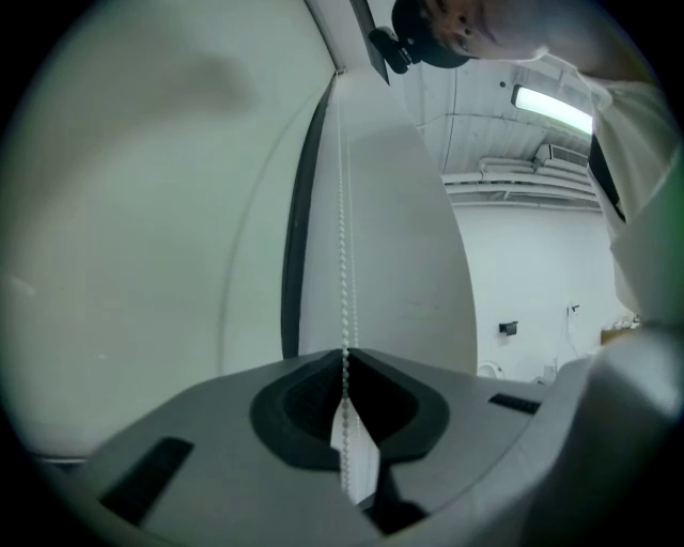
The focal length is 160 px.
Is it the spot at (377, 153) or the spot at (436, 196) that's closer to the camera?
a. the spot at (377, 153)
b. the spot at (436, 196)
b

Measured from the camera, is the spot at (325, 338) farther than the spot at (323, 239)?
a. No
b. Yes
a

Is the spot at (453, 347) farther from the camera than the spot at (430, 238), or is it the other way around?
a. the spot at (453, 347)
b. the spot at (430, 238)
b

